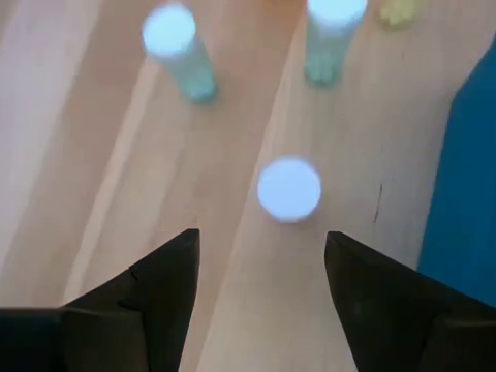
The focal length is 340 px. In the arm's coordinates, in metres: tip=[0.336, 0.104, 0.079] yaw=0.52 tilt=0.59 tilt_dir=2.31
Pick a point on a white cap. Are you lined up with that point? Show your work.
White cap: at (288, 182)
Where the gripper would land: (273, 254)
Gap right in the picture ≈ 0.010 m
Gap up in the picture ≈ 0.035 m
Picture right, in the arm's axes = (cos(yaw), sin(yaw)) = (cos(0.52), sin(0.52)) = (0.868, 0.497)
Picture up, in the arm's axes = (-sin(yaw), cos(yaw)) = (-0.497, 0.868)
Move = gap right · picture right + gap up · picture up = 0.010 · (0.868, 0.497) + 0.035 · (-0.497, 0.868) = (-0.009, 0.035) m
Goal = tip + move = (0.336, 0.104) + (-0.009, 0.035) = (0.327, 0.139) m
Length of the move = √((-0.009)² + 0.035²) = 0.036 m
Lined up (within 0.02 m)? 0.036 ≥ 0.02, so no
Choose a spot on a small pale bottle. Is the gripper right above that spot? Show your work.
Small pale bottle: at (174, 45)
Where the gripper would land: (273, 254)
Gap right in the picture ≈ -0.040 m
Gap up in the picture ≈ 0.092 m
Picture right, in the arm's axes = (cos(yaw), sin(yaw)) = (cos(0.52), sin(0.52)) = (0.868, 0.497)
Picture up, in the arm's axes = (-sin(yaw), cos(yaw)) = (-0.497, 0.868)
Move = gap right · picture right + gap up · picture up = -0.040 · (0.868, 0.497) + 0.092 · (-0.497, 0.868) = (-0.080, 0.060) m
Goal = tip + move = (0.336, 0.104) + (-0.080, 0.060) = (0.256, 0.164) m
Length of the move = √((-0.080)² + 0.060²) = 0.100 m
Lined up (within 0.02 m)? 0.100 ≥ 0.02, so no
